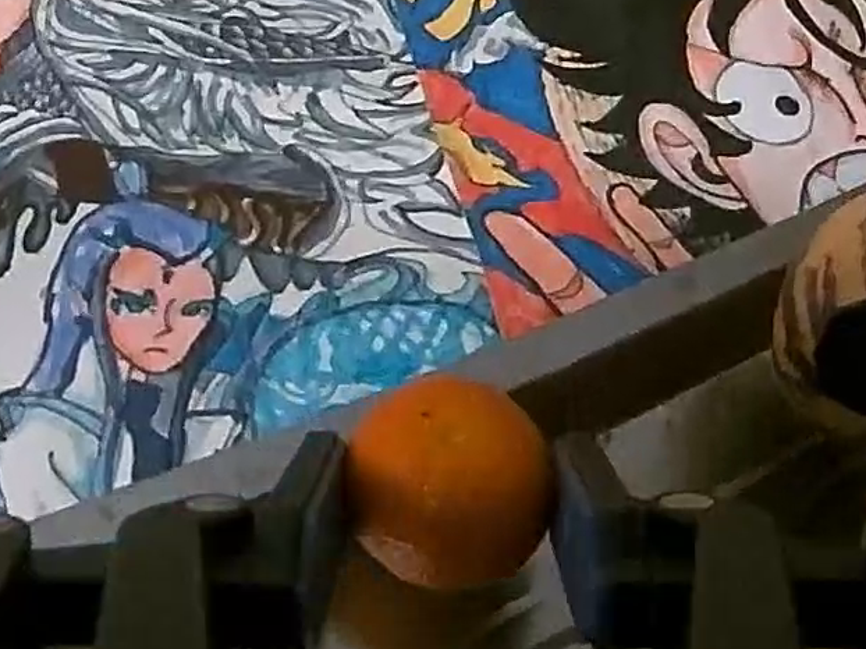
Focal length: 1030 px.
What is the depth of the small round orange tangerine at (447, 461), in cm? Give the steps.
Physical size ~ 3.3 cm
Edge pixels: (431, 374), (471, 589)
Apparent size = sqrt((471 - 431)**2 + (589 - 374)**2) = 219 px
Distance = focal length * physical size / apparent size = 1030 * 3.3 / 219 = 15.5 cm
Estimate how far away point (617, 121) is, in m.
0.26
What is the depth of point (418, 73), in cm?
25.6
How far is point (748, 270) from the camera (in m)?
0.21
